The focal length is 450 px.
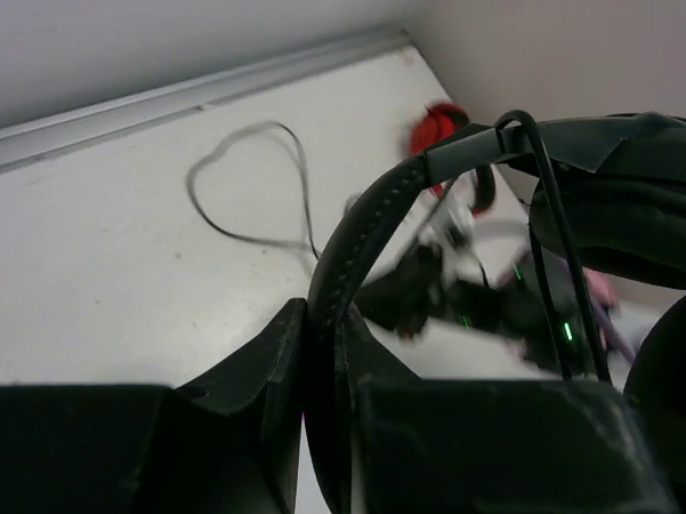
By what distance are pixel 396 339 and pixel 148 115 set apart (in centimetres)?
44.5

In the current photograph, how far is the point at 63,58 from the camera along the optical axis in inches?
18.63

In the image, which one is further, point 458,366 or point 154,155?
point 458,366

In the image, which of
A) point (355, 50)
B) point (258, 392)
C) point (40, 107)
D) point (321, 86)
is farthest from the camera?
point (355, 50)

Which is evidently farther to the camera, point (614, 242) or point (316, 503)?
point (316, 503)

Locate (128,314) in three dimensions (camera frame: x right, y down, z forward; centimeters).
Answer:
(-23.0, 6.2, 47.3)

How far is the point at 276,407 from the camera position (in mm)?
78

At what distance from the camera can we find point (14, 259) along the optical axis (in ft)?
1.44

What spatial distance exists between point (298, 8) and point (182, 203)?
1.153 feet

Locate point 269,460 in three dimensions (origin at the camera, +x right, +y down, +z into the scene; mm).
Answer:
(-12, 32, 70)

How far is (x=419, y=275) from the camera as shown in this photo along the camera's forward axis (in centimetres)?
43.1

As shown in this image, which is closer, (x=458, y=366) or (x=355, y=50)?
(x=458, y=366)

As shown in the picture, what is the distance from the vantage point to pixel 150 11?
49.2 cm

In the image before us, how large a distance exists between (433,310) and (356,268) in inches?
13.38

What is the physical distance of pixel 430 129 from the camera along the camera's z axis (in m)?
0.72

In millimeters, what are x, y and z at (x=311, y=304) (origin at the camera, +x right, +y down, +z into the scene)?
(-9, 13, 121)

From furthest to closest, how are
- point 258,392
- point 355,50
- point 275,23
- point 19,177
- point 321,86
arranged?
point 355,50 → point 321,86 → point 275,23 → point 19,177 → point 258,392

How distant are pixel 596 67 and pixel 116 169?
76.8 cm

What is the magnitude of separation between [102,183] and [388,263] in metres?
0.39

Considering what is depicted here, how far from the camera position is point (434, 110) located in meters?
0.74

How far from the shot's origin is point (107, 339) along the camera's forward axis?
1.495 ft

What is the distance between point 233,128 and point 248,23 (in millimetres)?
150

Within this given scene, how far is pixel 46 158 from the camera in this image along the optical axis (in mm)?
488
